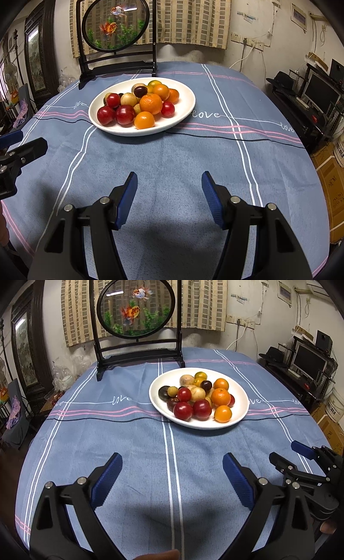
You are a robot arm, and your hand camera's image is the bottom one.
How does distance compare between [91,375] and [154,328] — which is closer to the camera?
[154,328]

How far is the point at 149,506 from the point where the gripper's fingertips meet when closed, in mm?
109

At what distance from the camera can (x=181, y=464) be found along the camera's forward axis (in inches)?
8.60

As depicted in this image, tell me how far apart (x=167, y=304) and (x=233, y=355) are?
43.6 cm

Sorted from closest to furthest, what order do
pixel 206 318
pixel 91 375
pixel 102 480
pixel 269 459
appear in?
1. pixel 102 480
2. pixel 269 459
3. pixel 91 375
4. pixel 206 318

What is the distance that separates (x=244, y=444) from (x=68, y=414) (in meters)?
0.452

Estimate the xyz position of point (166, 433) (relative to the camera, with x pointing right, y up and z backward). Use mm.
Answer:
(-10, -33, -254)

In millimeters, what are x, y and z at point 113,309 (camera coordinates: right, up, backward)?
(-221, 404, -340)

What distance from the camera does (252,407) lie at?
0.318 metres

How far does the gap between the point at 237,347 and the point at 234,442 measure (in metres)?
1.227

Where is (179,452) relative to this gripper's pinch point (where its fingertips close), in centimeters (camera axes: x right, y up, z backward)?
(1.4, -3.0, -10.4)

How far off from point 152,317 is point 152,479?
0.525 metres

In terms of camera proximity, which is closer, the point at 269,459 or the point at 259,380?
the point at 269,459

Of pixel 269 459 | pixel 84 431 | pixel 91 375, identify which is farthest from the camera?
pixel 91 375

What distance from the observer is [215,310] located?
0.768 m

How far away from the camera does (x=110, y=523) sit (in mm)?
134

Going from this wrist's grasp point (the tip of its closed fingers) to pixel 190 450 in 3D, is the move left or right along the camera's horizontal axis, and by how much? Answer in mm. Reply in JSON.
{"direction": "right", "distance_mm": 33}

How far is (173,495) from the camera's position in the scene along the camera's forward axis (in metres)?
0.177

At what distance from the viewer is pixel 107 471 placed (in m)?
0.082

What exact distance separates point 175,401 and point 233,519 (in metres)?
0.259

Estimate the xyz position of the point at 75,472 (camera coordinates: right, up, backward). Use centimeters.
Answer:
(-18.7, -10.7, -19.0)

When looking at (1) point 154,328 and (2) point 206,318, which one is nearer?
(1) point 154,328

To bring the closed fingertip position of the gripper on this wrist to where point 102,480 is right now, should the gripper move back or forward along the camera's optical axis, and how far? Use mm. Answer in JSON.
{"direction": "back", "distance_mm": 58}

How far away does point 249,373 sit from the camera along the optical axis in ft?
1.505

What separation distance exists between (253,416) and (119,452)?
1.052 ft

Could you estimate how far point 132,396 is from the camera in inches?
13.85

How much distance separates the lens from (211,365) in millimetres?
498
